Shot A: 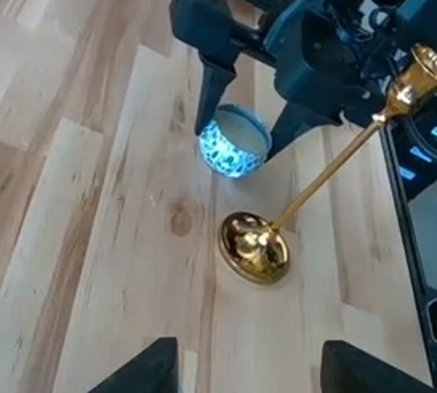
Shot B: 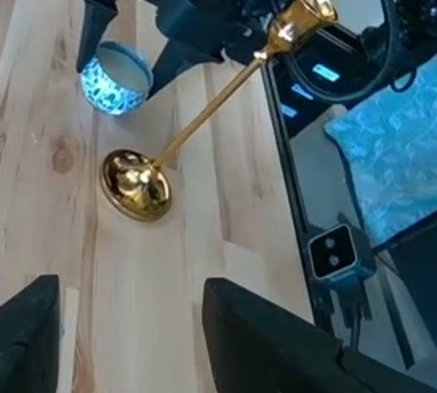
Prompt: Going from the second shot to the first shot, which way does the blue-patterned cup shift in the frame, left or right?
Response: right

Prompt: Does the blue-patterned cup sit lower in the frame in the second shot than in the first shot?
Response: no

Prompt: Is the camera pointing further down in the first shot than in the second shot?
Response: no

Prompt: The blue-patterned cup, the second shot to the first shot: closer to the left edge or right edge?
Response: right edge

